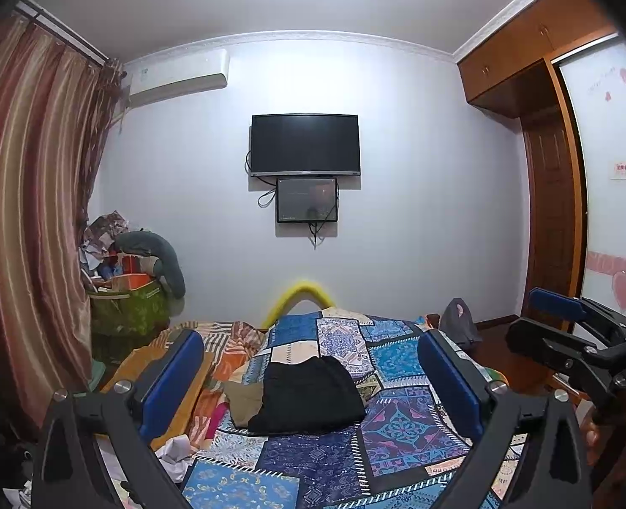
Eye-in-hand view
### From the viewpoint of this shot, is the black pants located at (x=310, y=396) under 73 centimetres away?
Yes.

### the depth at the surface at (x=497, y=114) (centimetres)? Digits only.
172.7

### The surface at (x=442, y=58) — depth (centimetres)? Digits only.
162.6

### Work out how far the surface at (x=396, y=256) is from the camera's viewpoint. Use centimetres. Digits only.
180.1

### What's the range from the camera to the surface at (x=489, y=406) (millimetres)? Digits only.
69

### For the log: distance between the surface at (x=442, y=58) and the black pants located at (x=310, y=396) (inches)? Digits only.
104.6

